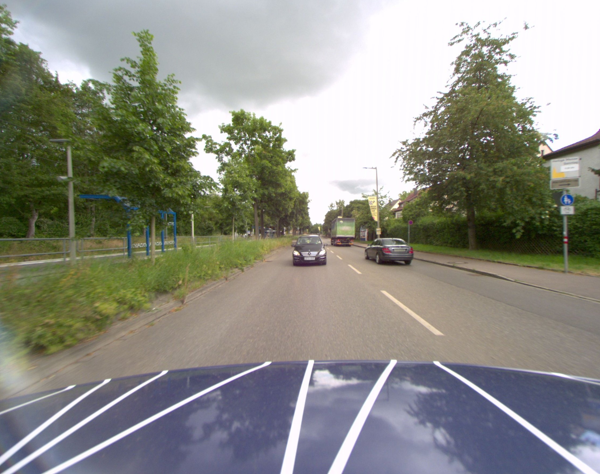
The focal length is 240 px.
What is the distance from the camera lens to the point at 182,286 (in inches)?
257

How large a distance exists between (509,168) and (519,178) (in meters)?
0.71

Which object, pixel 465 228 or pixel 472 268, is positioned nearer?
pixel 472 268

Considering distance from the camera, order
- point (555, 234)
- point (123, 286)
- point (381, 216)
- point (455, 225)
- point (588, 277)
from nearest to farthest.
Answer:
point (123, 286) < point (588, 277) < point (555, 234) < point (455, 225) < point (381, 216)

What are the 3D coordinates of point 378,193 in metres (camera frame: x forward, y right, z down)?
(41.20, 13.67, -7.46)

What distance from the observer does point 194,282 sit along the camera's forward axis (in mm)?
6786

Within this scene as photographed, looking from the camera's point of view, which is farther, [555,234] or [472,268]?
[555,234]

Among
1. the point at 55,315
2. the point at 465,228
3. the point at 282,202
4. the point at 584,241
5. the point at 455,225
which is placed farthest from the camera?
the point at 282,202

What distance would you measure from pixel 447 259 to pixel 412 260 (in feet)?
18.4

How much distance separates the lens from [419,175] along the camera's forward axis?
16.1 metres

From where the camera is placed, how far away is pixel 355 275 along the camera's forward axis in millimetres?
9677

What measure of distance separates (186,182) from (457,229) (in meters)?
21.2

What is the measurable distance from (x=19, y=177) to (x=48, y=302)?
19.4 meters

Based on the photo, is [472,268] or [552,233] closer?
[472,268]

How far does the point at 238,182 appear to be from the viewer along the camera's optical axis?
15.8 meters

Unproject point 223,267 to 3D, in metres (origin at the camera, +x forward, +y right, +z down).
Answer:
(9.55, -2.92, 1.16)

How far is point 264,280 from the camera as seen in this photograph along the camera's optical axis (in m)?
9.48

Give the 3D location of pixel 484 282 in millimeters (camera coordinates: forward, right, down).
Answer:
(8447, 6684, 1626)

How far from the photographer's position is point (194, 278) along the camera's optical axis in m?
7.21

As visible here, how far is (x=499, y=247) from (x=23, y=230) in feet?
111

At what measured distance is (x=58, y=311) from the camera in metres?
3.73

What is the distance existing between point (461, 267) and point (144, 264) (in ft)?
43.2

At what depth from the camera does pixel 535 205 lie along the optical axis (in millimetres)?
12076
